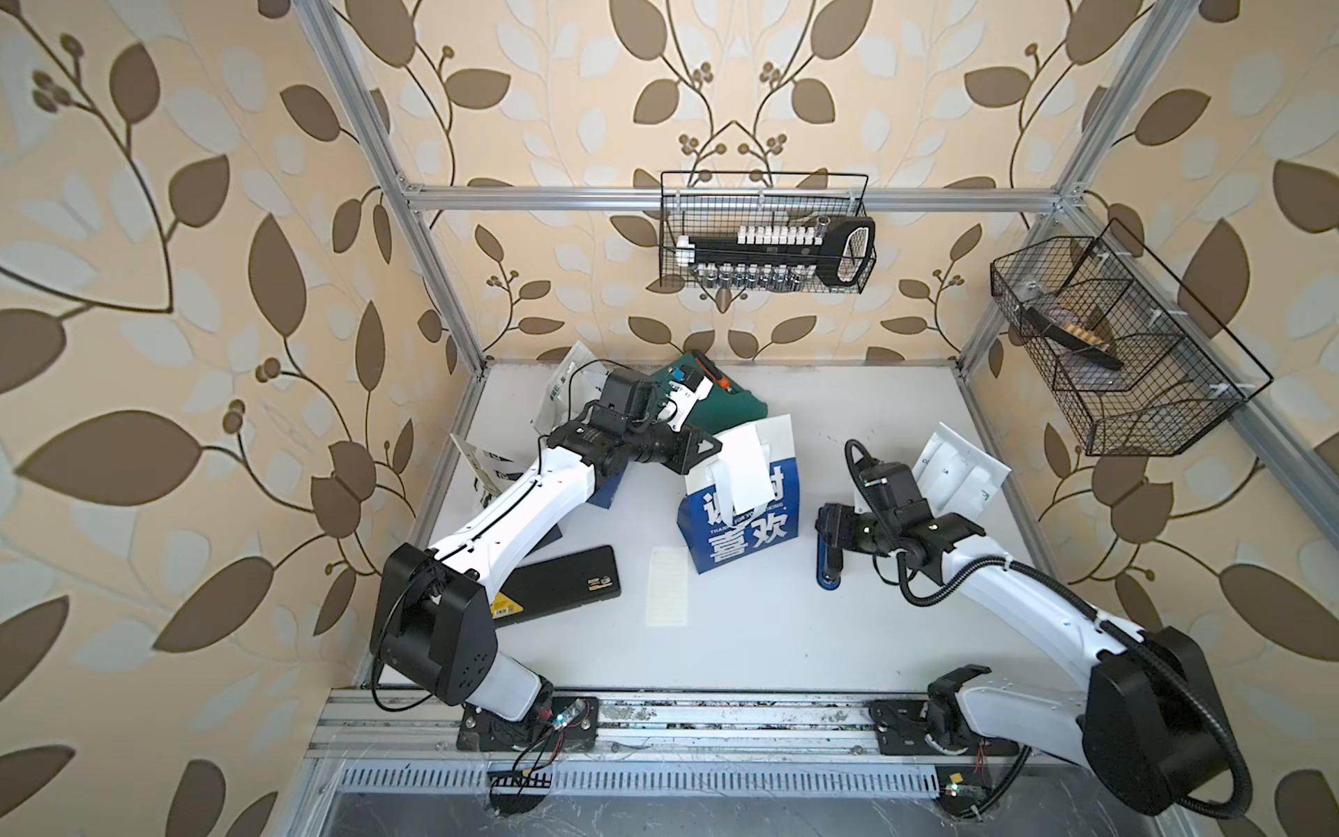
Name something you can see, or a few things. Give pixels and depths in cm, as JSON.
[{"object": "white receipt", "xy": [663, 600], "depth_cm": 88.1}, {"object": "dark object in right basket", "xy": [1057, 335], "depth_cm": 75.9}, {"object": "black socket tool set", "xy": [832, 252], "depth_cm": 85.3}]
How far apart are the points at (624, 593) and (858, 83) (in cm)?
91.4
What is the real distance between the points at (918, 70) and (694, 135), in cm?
35.8
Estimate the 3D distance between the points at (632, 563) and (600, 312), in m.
0.56
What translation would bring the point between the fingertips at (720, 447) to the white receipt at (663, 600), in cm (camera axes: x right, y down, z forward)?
-9.3, 26.9, 8.6
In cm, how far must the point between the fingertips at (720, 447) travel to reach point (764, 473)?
8.7
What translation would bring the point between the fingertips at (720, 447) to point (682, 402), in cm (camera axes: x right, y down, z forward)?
-5.8, -6.7, -7.2
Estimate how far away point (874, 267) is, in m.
0.86
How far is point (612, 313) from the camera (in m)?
1.16
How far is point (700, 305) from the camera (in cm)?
113.8
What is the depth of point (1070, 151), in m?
0.89
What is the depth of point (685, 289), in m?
1.11
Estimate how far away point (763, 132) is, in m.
0.86
